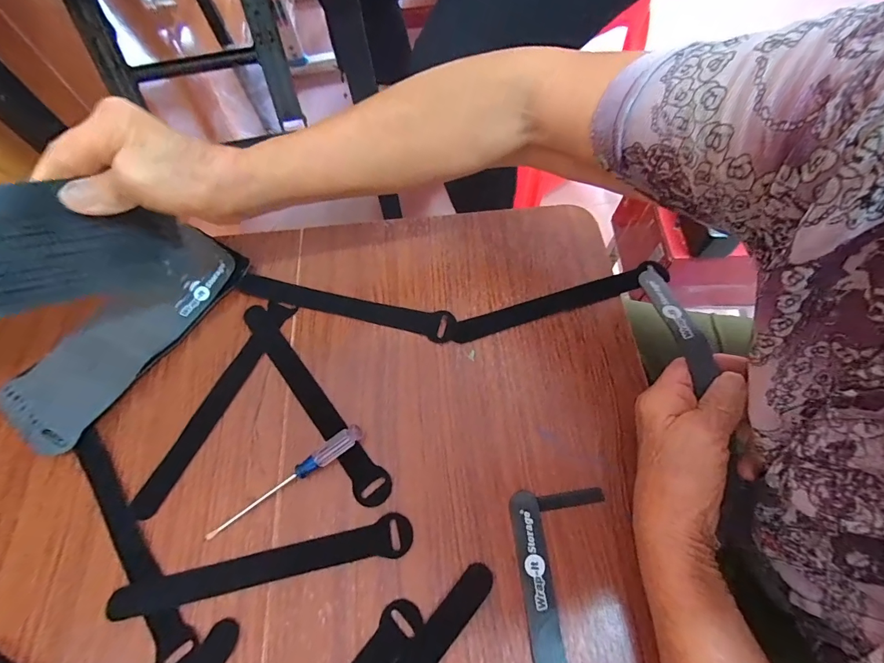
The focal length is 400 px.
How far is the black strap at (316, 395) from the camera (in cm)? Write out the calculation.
Opposite edges: (260, 305), (384, 502)
Physical size parallel to the image plane ≈ 18.6 cm
Size in the image = sqrt((384 - 260)^2 + (502 - 305)^2) = 233 px
Depth = focal length * physical size / size in the image = 400 * 18.6 / 233 = 31.9 cm
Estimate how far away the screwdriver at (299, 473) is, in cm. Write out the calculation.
Opposite edges: (209, 540), (359, 428)
Physical size parallel to the image plane ≈ 13.4 cm
Size in the image = sqrt((359 - 209)^2 + (540 - 428)^2) = 187 px
Depth = focal length * physical size / size in the image = 400 * 13.4 / 187 = 28.7 cm
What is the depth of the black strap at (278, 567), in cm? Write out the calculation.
Opposite edges: (107, 614), (412, 530)
Physical size parallel to the image plane ≈ 21.4 cm
Size in the image = sqrt((412 - 107)^2 + (614 - 530)^2) = 316 px
Depth = focal length * physical size / size in the image = 400 * 21.4 / 316 = 27.1 cm
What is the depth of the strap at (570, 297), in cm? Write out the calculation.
Opposite edges: (445, 337), (664, 268)
Physical size parallel to the image plane ≈ 20.0 cm
Size in the image = sqrt((664 - 445)^2 + (337 - 268)^2) = 230 px
Depth = focal length * physical size / size in the image = 400 * 20.0 / 230 = 34.8 cm
